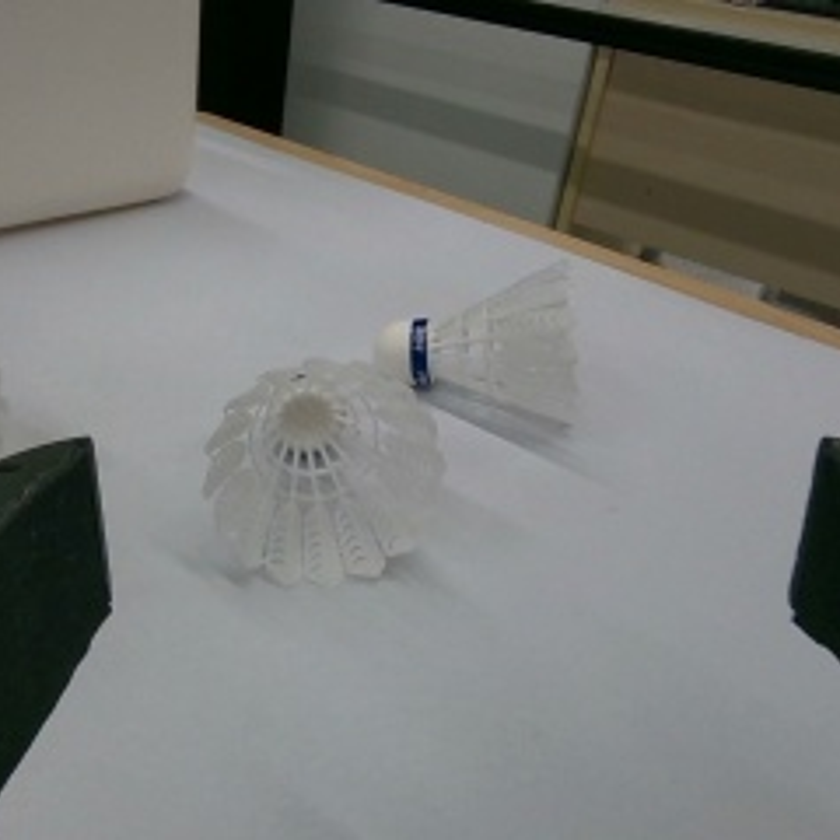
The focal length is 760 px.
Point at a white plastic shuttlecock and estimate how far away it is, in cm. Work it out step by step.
Pixel: (323, 446)
Edge pixels: (208, 472), (442, 472)
Apparent span = 442 - 208 = 234 px
Physical span ~ 6.4 cm
Depth = focal length * physical span / apparent span = 760 * 6.4 / 234 = 20.8 cm
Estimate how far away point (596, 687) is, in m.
0.19
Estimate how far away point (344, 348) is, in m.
0.33
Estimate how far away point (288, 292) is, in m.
0.37
